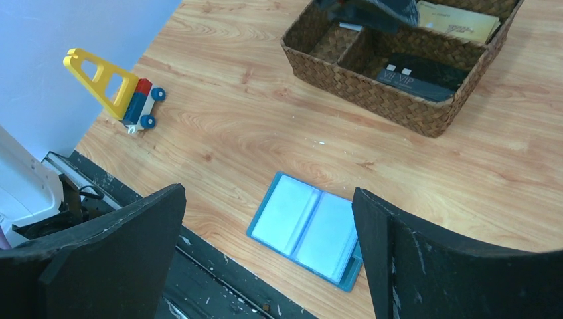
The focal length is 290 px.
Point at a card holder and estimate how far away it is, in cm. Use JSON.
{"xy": [301, 225], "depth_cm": 38.0}
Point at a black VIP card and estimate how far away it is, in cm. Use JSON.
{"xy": [421, 76], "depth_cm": 38.9}
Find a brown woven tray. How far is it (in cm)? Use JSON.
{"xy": [336, 74], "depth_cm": 39.2}
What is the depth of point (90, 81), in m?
0.476
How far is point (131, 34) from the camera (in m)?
0.693
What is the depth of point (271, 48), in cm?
54.7
